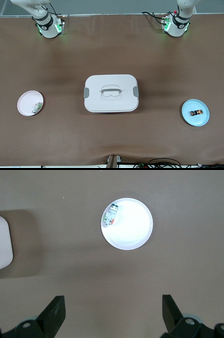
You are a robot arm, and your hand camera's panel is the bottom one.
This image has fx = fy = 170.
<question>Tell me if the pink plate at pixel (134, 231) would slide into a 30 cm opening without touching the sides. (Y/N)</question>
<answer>Y</answer>
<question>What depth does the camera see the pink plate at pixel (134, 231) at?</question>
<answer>The camera is 60.7 cm from the pink plate at pixel (134, 231).</answer>
